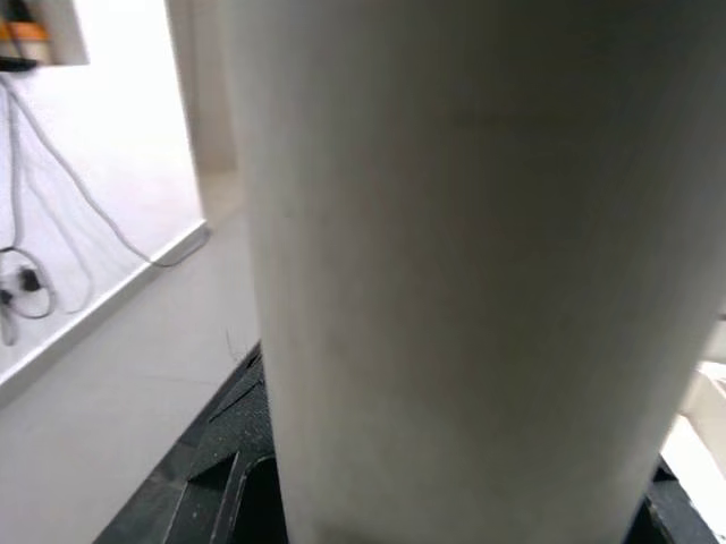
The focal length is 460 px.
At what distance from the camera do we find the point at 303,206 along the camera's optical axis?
0.055m

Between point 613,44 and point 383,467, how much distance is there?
0.056m

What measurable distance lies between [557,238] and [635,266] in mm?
10

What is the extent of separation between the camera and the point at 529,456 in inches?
2.32

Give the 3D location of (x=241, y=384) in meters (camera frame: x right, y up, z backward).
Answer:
(-0.021, -0.021, -0.080)

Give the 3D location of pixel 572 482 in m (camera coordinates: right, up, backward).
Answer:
(0.028, -0.029, -0.061)

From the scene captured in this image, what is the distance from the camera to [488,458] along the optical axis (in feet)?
0.195

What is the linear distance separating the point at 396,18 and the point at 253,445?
59 mm

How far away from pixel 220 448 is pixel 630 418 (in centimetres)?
5.7

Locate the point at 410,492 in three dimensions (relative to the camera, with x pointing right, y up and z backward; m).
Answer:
(0.006, -0.031, -0.062)

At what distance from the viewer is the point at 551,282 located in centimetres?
5.1

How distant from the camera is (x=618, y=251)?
51 mm

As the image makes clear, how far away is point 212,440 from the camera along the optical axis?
69 millimetres

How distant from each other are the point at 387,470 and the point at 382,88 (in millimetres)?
48

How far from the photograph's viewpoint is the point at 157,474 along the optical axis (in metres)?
0.066

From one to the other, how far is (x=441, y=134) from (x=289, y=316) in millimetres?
30

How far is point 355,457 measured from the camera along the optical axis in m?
0.062

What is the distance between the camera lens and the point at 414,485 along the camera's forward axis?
0.062m
